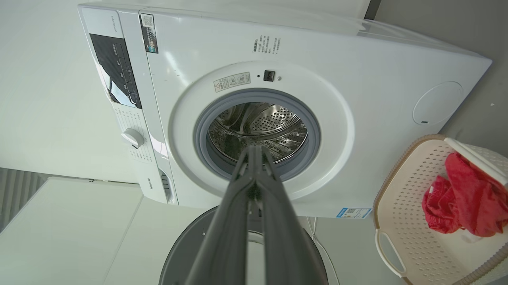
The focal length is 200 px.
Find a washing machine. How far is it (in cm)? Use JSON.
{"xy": [323, 86], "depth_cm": 42.2}
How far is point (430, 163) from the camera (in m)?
0.445
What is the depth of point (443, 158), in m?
0.430
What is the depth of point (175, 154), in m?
0.554
